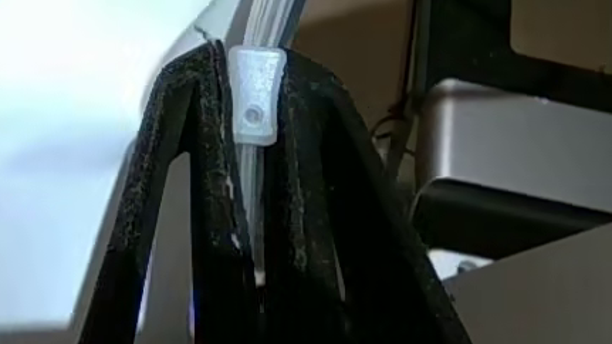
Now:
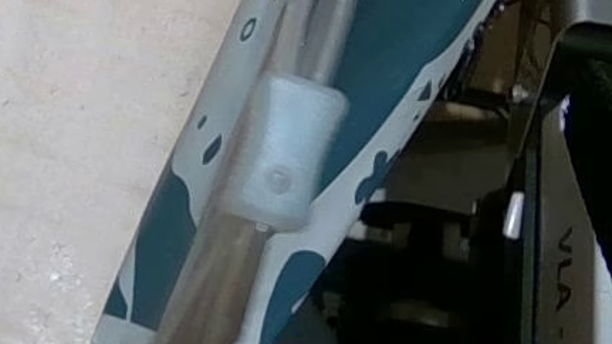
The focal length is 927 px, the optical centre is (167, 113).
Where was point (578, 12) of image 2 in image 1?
[442, 168]
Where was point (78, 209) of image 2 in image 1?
out of view
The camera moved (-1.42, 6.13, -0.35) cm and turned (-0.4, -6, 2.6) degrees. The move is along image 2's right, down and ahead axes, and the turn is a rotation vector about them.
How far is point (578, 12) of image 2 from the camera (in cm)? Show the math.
Same point in image 1: (442, 168)
Lens distortion: small
Corrected for the turn = (442, 168) rotated by (0.4, 6, -2.6) degrees = (553, 148)
Parallax in y = 148 - 12 = 136 px
Pixels from centre = 148 - 113 = 35 px
Depth = (focal length × move down - pixels from centre × move ahead) / parallax = (927 × 6.13 - 35 × (-0.35)) / 136 = (5682.51 - (-12.25)) / 136 = 5694.76 / 136 = 41.9 cm
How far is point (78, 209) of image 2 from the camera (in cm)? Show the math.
Same point in image 1: out of view, so can't triangulate
Depth ≈ 27.0 cm
